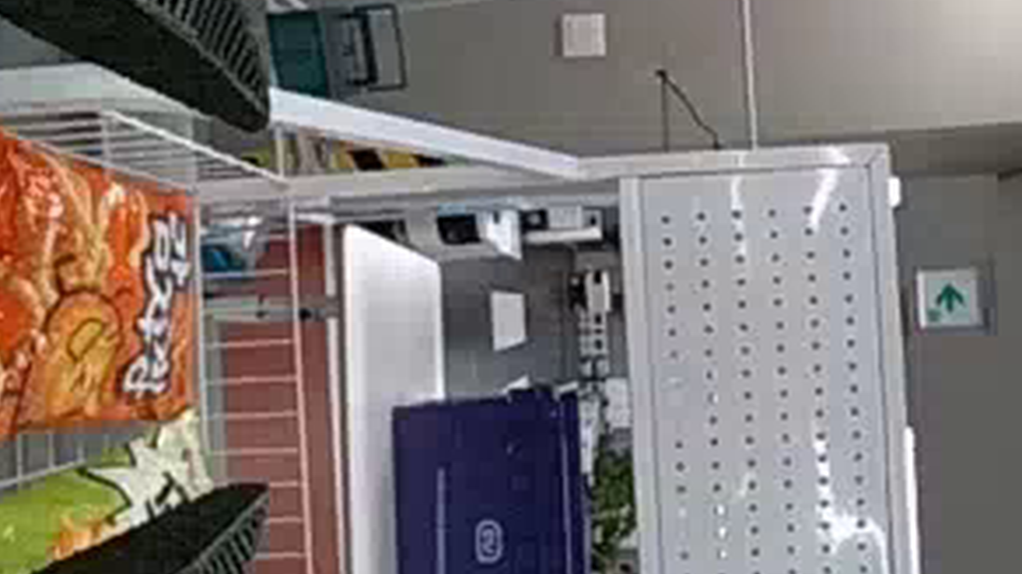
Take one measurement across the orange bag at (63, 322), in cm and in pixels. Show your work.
True size ≈ 12.2 cm
Edge pixels: (63, 159), (63, 428)
Size in pixels = 428 - 159 = 269 px
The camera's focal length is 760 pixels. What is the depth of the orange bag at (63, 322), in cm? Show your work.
Distance from the camera = focal length · true size / size in pixels = 760 · 12.2 / 269 = 34.5 cm
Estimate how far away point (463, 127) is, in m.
2.270
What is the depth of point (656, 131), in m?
2.200
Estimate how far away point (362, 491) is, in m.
1.306
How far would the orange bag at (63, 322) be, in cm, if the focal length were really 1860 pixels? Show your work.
Distance from the camera = focal length · true size / size in pixels = 1860 · 12.2 / 269 = 84.4 cm
